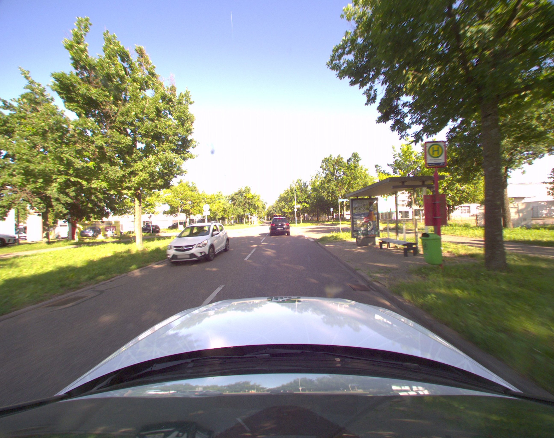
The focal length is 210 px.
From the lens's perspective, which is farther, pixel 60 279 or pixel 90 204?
pixel 90 204

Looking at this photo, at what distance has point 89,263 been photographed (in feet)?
27.4

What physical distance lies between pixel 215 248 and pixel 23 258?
34.5ft

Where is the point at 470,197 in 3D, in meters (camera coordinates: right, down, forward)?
(17.84, -1.92, 19.52)

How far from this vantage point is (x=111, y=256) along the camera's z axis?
9969 mm

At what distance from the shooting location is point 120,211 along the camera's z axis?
24.7 metres

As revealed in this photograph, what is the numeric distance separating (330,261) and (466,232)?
921 cm

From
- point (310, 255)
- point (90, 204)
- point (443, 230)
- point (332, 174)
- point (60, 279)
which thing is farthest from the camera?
point (332, 174)

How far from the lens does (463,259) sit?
5799 millimetres

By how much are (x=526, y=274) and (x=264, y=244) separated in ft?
33.6

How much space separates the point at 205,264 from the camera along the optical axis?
25.0ft

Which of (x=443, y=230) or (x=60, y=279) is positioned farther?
(x=443, y=230)

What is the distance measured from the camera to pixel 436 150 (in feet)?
16.2

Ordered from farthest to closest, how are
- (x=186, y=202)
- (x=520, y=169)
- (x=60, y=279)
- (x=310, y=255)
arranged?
(x=186, y=202) > (x=520, y=169) > (x=310, y=255) > (x=60, y=279)

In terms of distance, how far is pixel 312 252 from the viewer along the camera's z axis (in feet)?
30.6

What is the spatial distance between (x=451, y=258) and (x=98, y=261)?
13.3 m

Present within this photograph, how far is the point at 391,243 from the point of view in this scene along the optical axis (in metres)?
8.21

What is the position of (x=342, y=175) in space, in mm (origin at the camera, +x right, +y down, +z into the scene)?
(11846, -8105, 39863)

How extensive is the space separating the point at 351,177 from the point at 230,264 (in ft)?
112

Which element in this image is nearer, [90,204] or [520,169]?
[520,169]

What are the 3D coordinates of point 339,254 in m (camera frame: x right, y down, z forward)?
(2.31, 1.43, 8.11)

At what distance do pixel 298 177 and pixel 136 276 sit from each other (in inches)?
1539

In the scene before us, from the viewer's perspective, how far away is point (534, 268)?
4.63m
